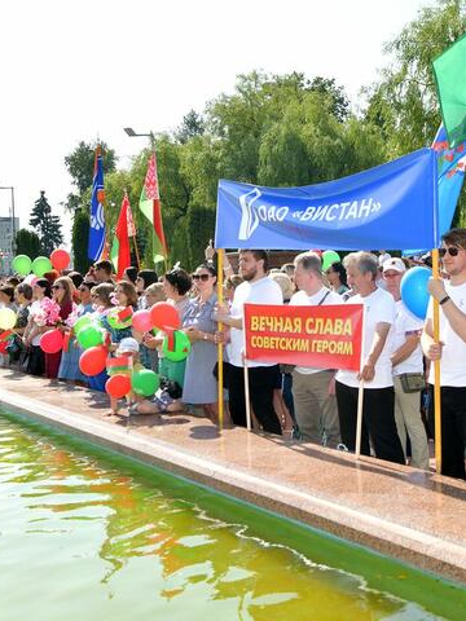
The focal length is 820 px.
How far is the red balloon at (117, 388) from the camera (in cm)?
889.1
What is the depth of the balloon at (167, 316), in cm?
853.9
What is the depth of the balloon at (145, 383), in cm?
897.7
